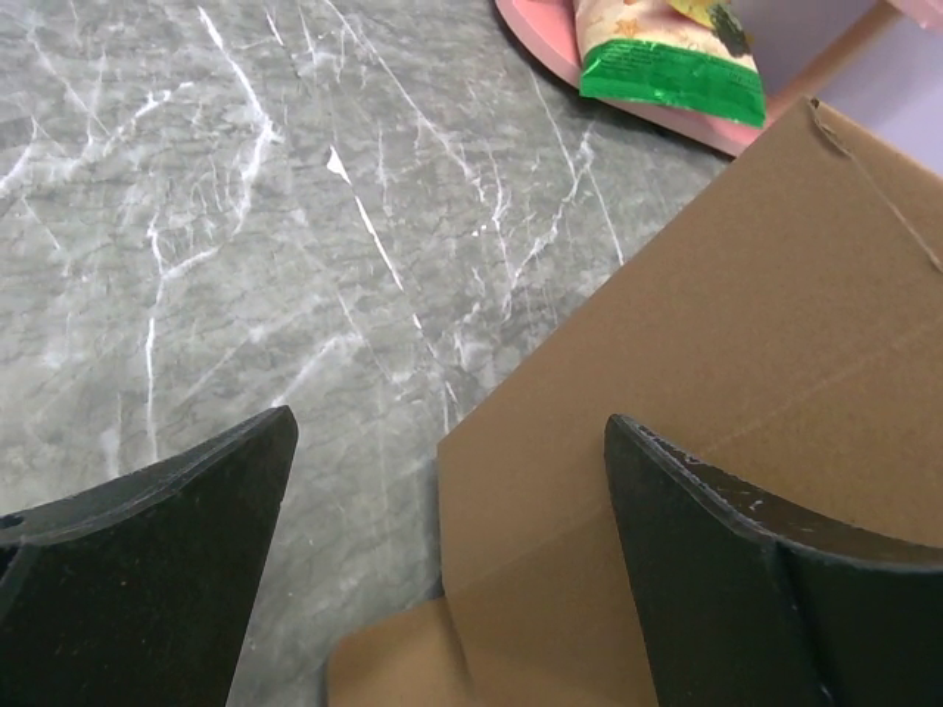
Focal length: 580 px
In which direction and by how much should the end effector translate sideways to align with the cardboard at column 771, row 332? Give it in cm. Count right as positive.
7.1
